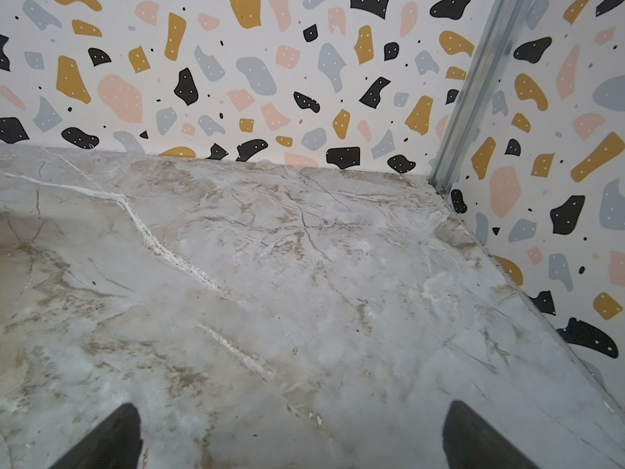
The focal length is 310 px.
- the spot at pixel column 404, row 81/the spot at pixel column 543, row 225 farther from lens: spot at pixel column 404, row 81
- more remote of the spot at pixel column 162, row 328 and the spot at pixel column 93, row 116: spot at pixel column 93, row 116
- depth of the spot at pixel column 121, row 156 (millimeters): 416
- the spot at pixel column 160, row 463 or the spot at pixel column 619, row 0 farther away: spot at pixel column 619, row 0
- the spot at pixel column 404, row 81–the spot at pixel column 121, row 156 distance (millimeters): 413
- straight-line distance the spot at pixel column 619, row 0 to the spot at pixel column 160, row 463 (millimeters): 516
